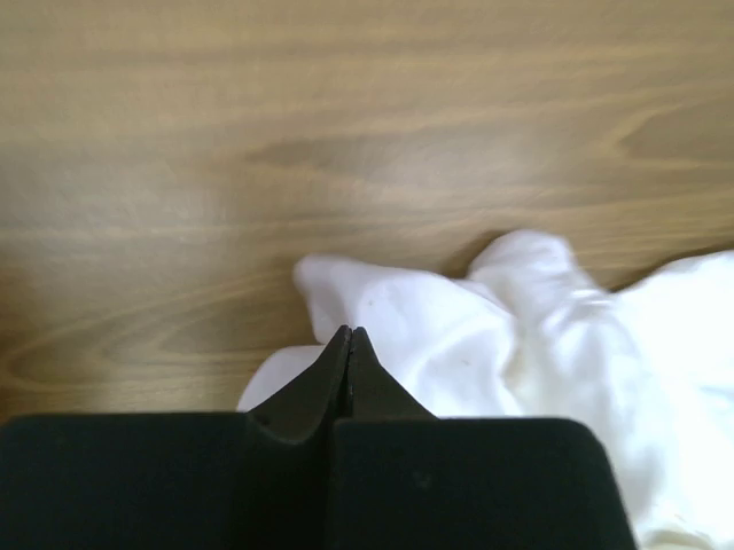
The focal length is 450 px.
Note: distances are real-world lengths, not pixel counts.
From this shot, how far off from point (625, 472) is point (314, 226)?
20.9 cm

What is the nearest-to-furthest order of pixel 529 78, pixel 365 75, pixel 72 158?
pixel 72 158 → pixel 365 75 → pixel 529 78

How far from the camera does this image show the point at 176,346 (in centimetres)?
19.9

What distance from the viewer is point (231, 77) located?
0.187m

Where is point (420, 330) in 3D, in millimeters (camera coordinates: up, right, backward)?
(-22, 22, -200)

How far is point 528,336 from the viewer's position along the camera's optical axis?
0.728ft

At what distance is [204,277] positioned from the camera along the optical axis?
0.198m

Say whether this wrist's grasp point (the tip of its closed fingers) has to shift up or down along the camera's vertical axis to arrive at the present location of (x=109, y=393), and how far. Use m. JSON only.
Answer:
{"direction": "down", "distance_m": 0.031}

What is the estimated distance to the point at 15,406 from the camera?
0.612 feet

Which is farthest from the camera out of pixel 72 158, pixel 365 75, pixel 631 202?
pixel 631 202

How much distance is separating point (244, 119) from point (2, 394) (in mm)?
153

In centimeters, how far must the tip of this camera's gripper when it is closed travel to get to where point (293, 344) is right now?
7.2

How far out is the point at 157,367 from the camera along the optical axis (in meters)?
0.198

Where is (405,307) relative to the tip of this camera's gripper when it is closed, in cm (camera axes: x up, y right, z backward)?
(0.7, 2.2, -4.7)

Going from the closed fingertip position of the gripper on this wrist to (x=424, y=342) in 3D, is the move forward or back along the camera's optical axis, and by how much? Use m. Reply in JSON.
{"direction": "forward", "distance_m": 0.052}

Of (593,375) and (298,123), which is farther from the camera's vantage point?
(593,375)

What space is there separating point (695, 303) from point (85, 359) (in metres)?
0.320

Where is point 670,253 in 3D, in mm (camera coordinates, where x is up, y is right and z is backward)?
(16, 177, -262)

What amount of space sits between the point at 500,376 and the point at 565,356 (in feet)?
0.118

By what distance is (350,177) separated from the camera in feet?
0.679

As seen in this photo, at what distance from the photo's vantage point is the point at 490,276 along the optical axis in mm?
221

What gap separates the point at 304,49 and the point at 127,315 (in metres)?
0.138

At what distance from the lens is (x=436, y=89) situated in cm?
21.0

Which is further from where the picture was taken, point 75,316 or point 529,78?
point 529,78

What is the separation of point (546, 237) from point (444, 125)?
76 millimetres

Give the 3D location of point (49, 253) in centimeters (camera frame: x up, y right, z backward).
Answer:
(1.1, -13.0, -18.1)
